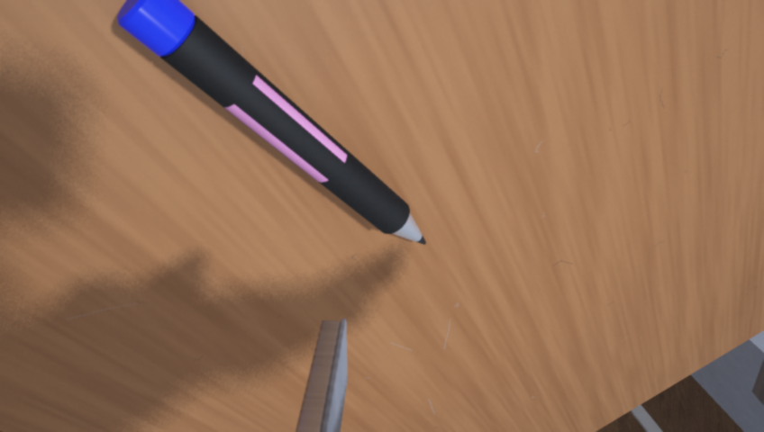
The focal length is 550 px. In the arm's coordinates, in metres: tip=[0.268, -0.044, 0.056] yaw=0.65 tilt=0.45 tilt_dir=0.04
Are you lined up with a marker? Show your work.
Marker: pixel (264, 109)
Going straight down, the gripper lands at: (378, 117)
Offset right in the image ≈ -0.038 m
Offset up in the image ≈ 0.016 m
Image right, in the arm's axes = (cos(yaw), sin(yaw)) = (cos(0.65), sin(0.65)) = (0.796, 0.605)
Image up, in the arm's axes = (-sin(yaw), cos(yaw)) = (-0.605, 0.796)
Move = offset right × image right + offset up × image up = -0.038 × (0.796, 0.605) + 0.016 × (-0.605, 0.796) = (-0.040, -0.010) m
New position = tip + move = (0.268, -0.044) + (-0.040, -0.010) = (0.228, -0.054) m
Length of the move = √((-0.040)² + (-0.010)²) = 0.041 m
Lined up (within 0.02 m)? 0.041 ≥ 0.02, so no
